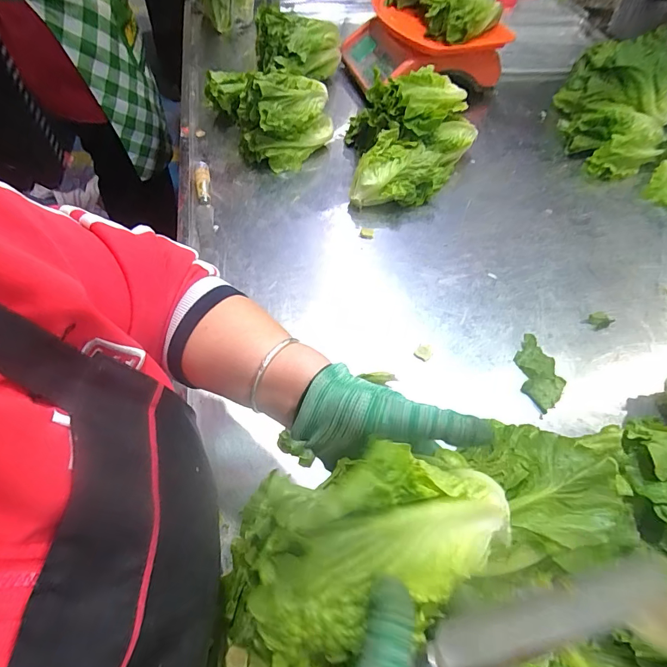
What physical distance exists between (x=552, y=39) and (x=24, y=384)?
57.39 inches

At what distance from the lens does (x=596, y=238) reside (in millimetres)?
702

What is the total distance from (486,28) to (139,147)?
86.8 centimetres

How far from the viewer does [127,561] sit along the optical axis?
188 mm

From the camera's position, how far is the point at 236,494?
0.425m

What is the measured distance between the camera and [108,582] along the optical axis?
0.590 ft

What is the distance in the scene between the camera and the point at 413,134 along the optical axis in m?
0.696

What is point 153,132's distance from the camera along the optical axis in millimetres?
1072

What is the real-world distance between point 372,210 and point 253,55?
0.659m

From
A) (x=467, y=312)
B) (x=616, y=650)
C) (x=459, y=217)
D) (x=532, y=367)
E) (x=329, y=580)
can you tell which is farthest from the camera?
(x=459, y=217)

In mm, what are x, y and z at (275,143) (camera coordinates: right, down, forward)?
(-110, -348, 722)

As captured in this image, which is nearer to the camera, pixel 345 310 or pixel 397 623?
pixel 397 623

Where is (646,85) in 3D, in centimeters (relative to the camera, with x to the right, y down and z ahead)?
(61.8, -49.6, 84.2)

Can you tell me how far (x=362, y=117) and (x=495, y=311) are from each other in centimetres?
46.5

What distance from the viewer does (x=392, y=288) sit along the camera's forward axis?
0.608 m

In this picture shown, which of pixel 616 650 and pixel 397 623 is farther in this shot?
pixel 616 650

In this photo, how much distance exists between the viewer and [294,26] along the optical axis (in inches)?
31.96

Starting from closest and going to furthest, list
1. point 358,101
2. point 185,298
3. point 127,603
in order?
point 127,603 < point 185,298 < point 358,101

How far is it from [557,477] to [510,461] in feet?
0.129

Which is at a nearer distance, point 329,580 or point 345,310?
point 329,580

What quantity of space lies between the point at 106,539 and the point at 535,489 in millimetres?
342

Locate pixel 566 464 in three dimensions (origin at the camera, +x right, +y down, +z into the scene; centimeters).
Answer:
(20.7, 11.7, 37.5)

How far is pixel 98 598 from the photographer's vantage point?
0.175 meters
